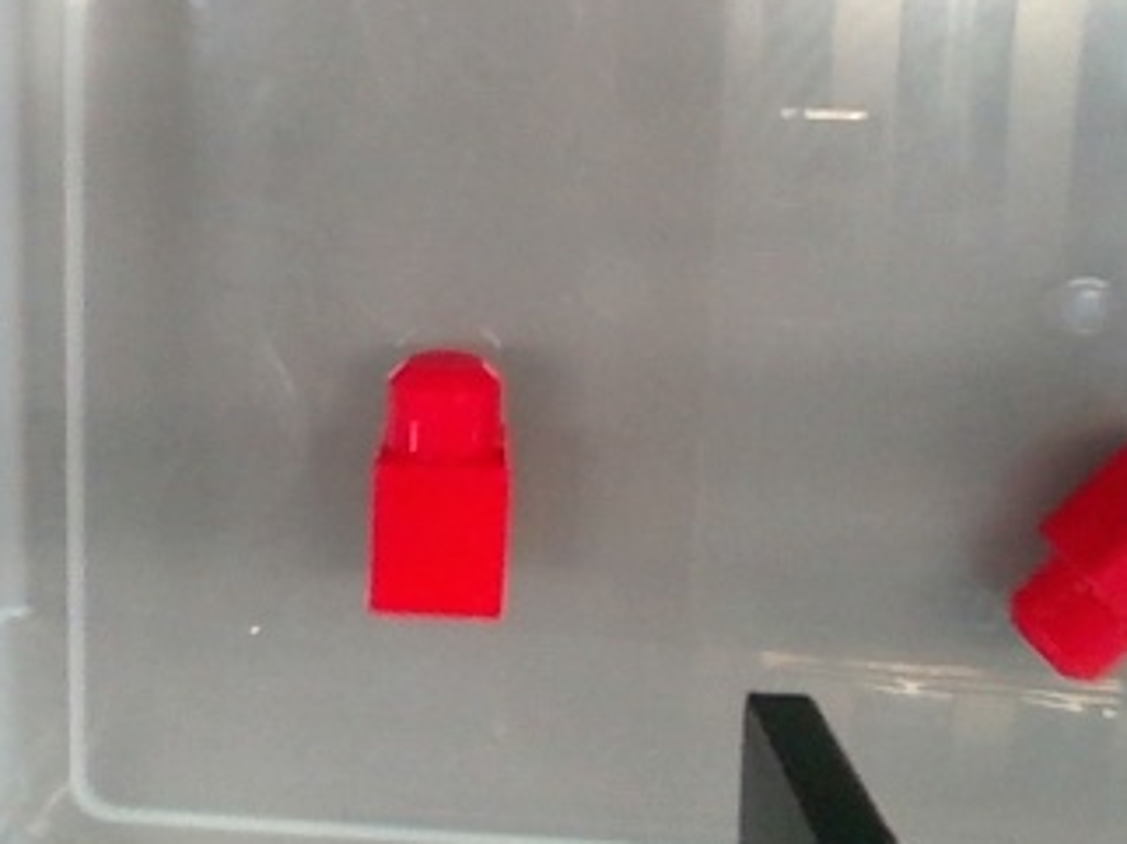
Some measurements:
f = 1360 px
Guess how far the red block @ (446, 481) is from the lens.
The camera is 293 mm from the red block @ (446, 481).
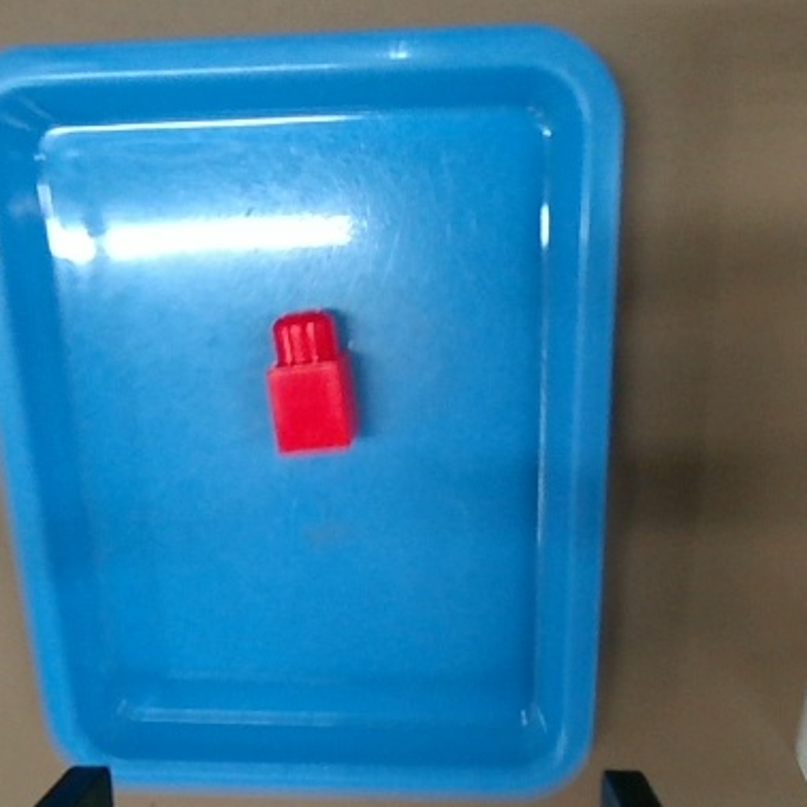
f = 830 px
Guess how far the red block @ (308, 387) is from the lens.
The camera is 328 mm from the red block @ (308, 387).
